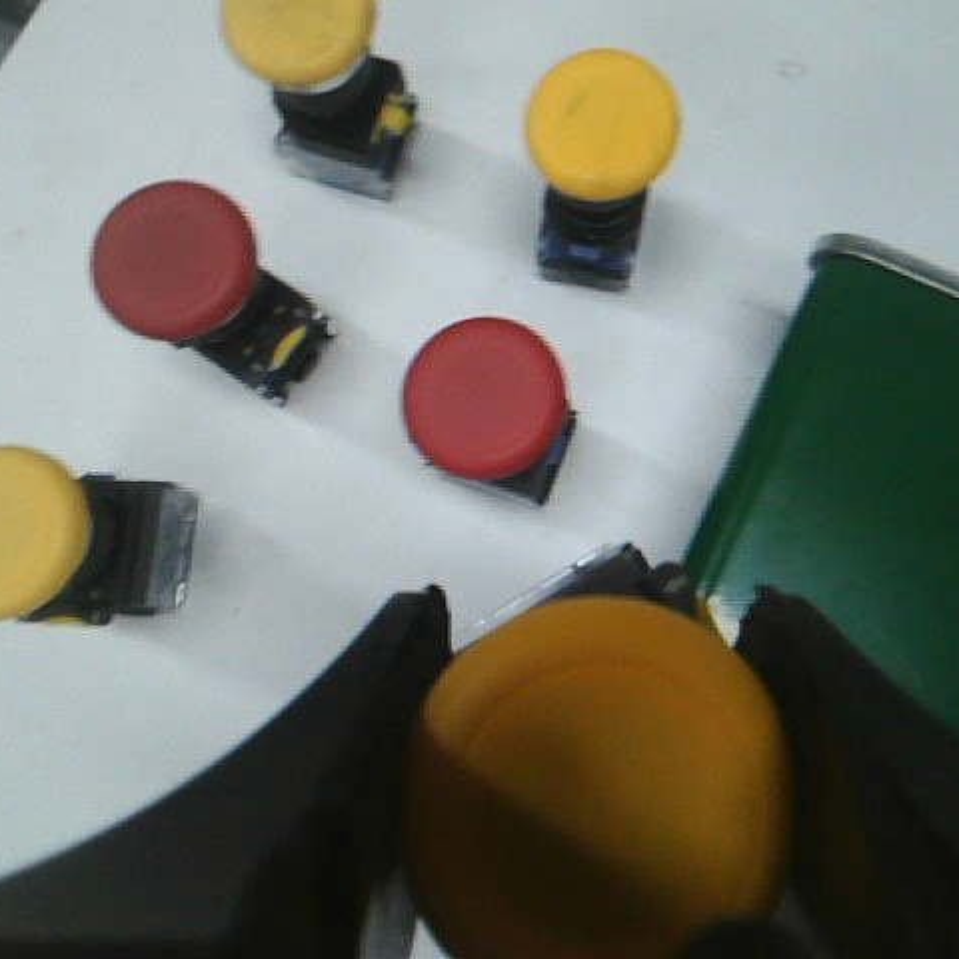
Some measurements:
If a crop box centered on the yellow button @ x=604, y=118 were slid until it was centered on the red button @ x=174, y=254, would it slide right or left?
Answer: left
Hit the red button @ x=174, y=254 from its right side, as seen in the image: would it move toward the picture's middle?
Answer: no
